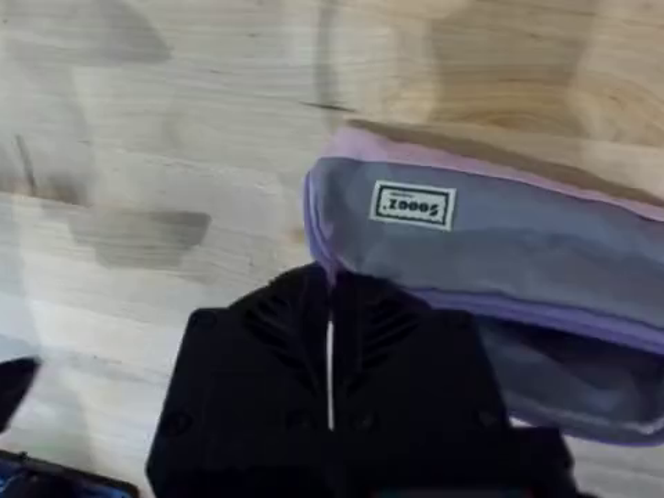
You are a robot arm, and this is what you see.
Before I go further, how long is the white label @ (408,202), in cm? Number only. 3.8
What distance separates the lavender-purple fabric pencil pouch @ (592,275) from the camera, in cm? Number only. 22.1
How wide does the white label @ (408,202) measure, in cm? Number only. 1.9
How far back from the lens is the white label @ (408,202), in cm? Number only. 24.5
